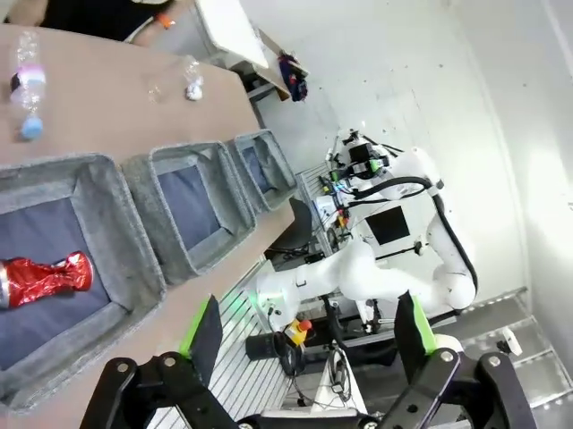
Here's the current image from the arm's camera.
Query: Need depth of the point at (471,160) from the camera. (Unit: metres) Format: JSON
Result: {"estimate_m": 3.172}
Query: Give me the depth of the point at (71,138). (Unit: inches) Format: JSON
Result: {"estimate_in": 16.1}
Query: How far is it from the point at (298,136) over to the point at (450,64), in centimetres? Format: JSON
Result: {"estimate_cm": 195.2}
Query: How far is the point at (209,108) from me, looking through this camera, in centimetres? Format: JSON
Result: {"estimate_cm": 86.1}
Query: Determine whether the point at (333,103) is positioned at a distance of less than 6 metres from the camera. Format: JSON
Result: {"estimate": true}
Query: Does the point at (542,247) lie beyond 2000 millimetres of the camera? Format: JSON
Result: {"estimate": true}
